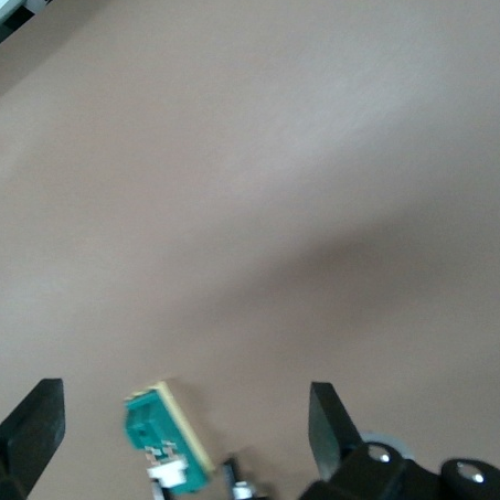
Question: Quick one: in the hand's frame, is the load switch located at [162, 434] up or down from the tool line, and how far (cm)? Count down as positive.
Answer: 17.7

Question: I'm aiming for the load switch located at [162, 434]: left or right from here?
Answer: left

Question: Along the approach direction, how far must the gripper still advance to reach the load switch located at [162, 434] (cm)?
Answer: 26.1

